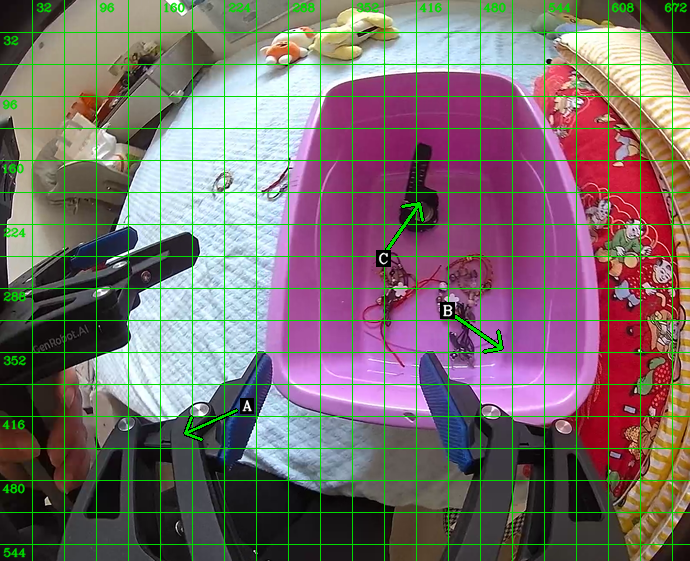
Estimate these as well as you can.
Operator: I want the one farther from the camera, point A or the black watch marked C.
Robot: the black watch marked C
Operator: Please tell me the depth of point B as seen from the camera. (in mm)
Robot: about 300 millimetres
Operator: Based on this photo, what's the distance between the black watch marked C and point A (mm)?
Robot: about 335 millimetres
